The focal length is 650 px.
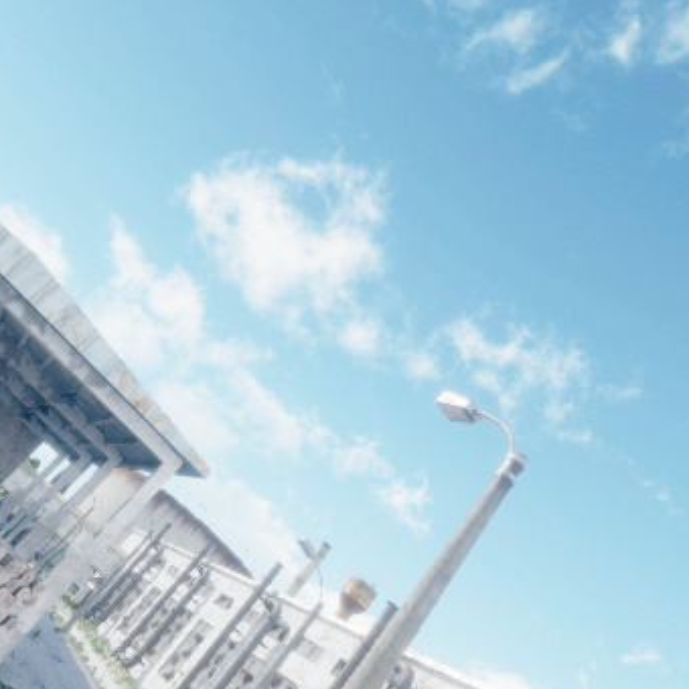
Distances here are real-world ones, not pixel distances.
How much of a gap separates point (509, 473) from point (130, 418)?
36.9 feet

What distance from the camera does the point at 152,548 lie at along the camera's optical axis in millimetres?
68010

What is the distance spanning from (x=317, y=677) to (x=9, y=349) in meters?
24.7

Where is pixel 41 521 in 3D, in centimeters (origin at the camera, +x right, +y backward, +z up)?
(-1071, -2121, -631)

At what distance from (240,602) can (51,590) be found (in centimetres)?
3414

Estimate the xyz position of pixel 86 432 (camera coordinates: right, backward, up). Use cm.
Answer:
(-948, -2252, -330)

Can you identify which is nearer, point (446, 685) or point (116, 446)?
point (116, 446)

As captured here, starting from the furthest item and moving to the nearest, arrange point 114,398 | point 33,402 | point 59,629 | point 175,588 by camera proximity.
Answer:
point 175,588 > point 59,629 > point 33,402 > point 114,398

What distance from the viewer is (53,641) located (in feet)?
110

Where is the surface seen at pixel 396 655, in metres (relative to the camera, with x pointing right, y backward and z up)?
(0.59, -7.31, -3.67)

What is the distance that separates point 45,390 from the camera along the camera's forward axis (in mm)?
22003

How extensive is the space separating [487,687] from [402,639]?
23.2 metres

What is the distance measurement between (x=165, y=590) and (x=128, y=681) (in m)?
15.8

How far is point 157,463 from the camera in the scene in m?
19.6

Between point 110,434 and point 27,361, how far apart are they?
387 centimetres

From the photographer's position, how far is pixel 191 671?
40350 mm

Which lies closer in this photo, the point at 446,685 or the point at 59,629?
the point at 446,685

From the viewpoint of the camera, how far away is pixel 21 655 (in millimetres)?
23752

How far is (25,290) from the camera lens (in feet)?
50.6

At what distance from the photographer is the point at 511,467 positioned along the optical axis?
8789 millimetres

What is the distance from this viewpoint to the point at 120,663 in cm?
4531

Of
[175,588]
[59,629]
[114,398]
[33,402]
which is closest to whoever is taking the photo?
[114,398]
